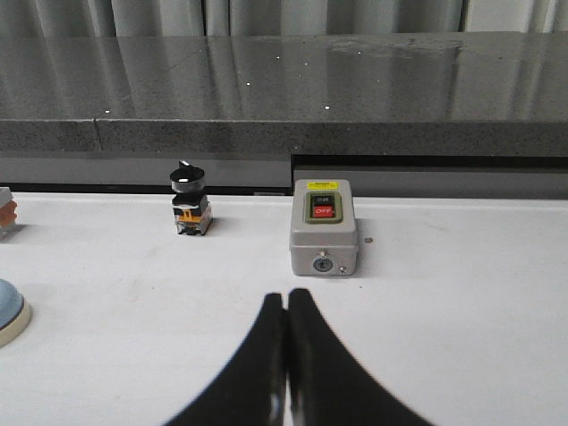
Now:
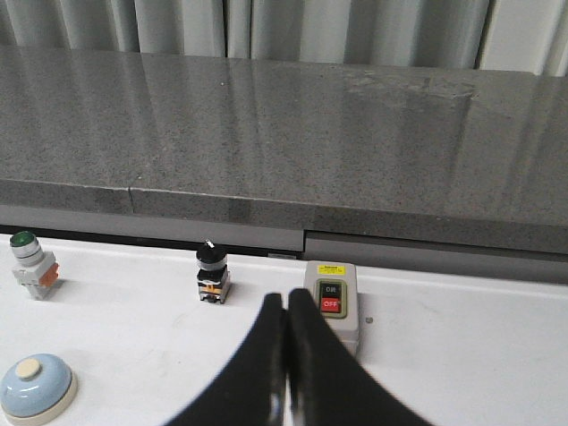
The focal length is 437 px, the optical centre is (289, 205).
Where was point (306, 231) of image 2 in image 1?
[293, 159]
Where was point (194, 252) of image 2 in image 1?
[171, 192]
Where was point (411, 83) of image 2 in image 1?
[397, 42]
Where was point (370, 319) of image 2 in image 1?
[370, 239]
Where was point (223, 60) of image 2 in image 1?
[201, 37]
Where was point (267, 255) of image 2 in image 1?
[253, 194]
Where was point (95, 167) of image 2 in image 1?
[58, 108]
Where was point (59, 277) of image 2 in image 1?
[18, 221]
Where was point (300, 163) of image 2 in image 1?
[284, 95]
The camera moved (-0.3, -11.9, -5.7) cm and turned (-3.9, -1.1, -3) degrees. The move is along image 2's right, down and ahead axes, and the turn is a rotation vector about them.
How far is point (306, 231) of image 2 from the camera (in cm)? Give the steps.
Same point in image 1: (293, 159)
Lens distortion: small
With the camera's turn undone = (293, 159) rotated by (3.9, 1.1, 3) degrees = (305, 129)
Disparity in y = 129 − 231 = -102 px
Pixels from centre = 129 − 205 = -76 px
Depth = (focal length × move down − pixels from centre × move ahead) ÷ disparity = (437 × (-11.9) − (-76) × (-5.7)) ÷ (-102) = (-5200.3 − 433.2) ÷ (-102) = -5633.5 ÷ (-102) = 55.2 cm
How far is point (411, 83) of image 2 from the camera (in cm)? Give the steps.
Same point in image 1: (397, 42)
Lens distortion: small
With the camera's turn undone = (397, 42) rotated by (3.9, 1.1, 3) degrees = (419, 13)
Disparity in y = 13 − 83 = -70 px
Pixels from centre = 13 − 205 = -192 px
Depth = (focal length × move down − pixels from centre × move ahead) ÷ disparity = (437 × (-11.9) − (-192) × (-5.7)) ÷ (-70) = (-5200.3 − 1094.4) ÷ (-70) = -6294.7 ÷ (-70) = 89.9 cm
